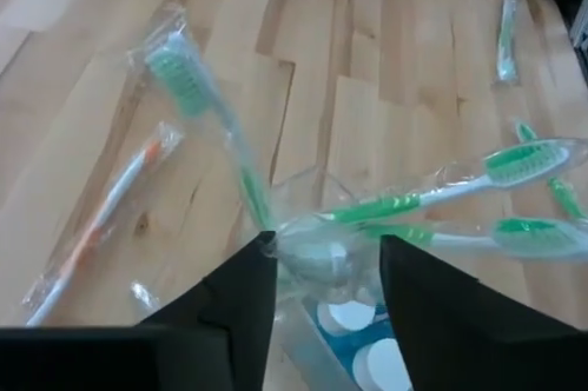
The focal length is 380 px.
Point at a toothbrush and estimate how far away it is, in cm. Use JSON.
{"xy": [156, 150], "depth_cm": 29.8}
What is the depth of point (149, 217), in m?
0.270
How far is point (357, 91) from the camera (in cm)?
37.8
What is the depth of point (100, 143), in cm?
29.1
